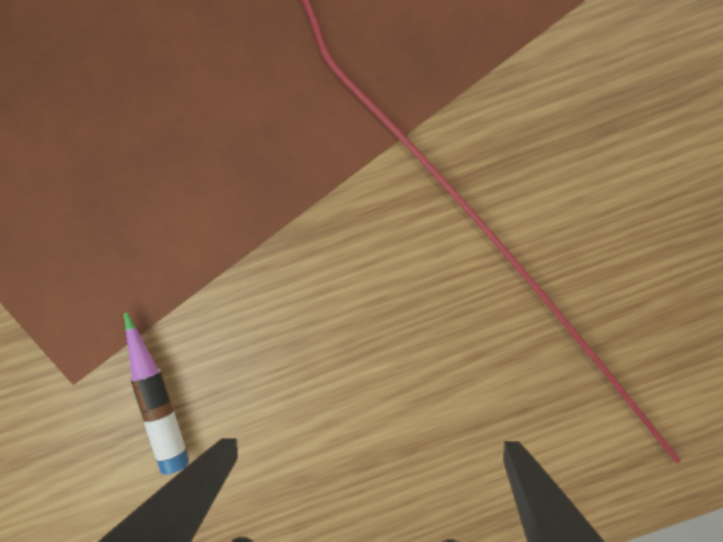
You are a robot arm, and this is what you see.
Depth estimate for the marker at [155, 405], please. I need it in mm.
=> ~365 millimetres.
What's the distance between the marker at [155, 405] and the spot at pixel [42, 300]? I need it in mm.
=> ~100 millimetres.
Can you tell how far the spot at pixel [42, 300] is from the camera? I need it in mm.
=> ~376 millimetres.
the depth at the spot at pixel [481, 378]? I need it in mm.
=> ~371 millimetres.
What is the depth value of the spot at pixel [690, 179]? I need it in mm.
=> ~343 millimetres.
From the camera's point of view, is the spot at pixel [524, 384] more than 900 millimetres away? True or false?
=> False.
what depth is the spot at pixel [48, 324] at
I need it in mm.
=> ~378 millimetres.
